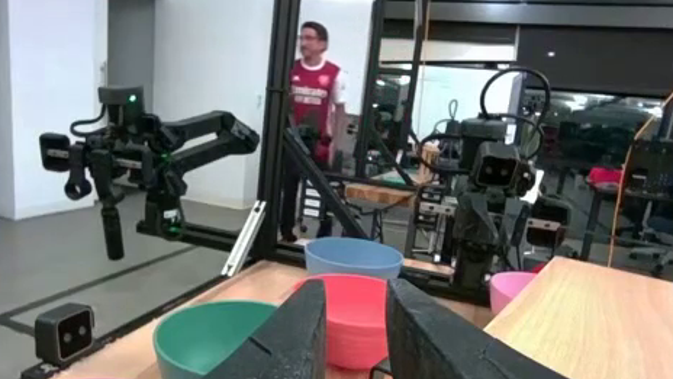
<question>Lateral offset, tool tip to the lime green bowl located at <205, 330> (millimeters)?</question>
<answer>left 124</answer>
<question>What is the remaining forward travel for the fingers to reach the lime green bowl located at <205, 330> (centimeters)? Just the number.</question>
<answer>30.4</answer>
